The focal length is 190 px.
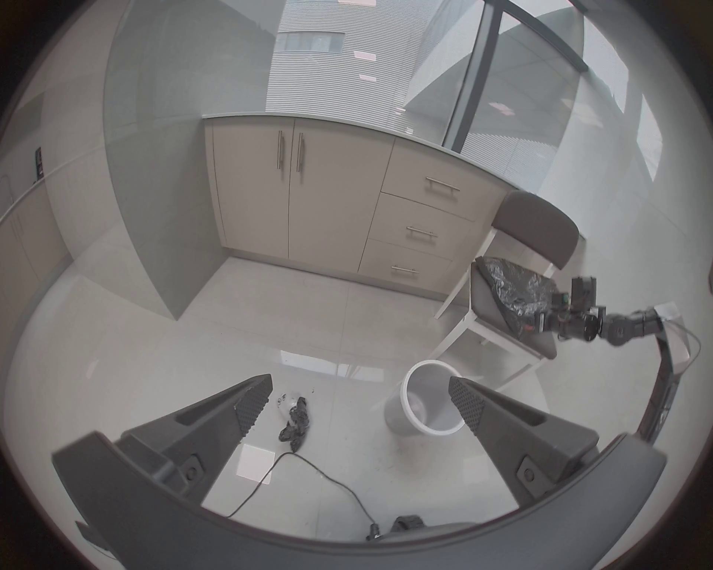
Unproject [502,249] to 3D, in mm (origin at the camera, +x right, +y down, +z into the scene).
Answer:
(752, -180, 834)

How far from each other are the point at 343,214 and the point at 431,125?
831 mm

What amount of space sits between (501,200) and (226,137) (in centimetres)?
119.2

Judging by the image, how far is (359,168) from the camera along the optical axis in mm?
666

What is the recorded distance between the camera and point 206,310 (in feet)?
2.512

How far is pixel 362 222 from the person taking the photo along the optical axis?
823 millimetres

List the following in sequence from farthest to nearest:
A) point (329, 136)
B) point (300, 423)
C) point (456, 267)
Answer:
point (456, 267)
point (329, 136)
point (300, 423)

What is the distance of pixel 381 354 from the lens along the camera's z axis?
0.829 metres

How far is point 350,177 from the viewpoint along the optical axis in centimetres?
69.2

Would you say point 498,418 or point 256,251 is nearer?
point 498,418

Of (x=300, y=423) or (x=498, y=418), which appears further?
(x=300, y=423)

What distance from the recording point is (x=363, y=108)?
863 millimetres

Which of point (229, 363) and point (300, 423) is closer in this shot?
point (300, 423)

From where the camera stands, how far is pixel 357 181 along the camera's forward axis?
0.703 m

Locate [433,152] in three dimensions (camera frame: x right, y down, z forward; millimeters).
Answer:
(285, -489, 596)

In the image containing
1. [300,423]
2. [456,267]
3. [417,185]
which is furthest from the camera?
[456,267]

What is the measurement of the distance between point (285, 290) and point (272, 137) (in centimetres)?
71.1

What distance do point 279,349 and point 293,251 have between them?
1.609ft

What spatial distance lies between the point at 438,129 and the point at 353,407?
1514mm

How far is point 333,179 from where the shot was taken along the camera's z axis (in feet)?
2.301

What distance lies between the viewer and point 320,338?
0.824 m

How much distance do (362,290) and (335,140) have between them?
768 millimetres

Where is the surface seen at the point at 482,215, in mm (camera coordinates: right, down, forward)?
(564, -310, 731)
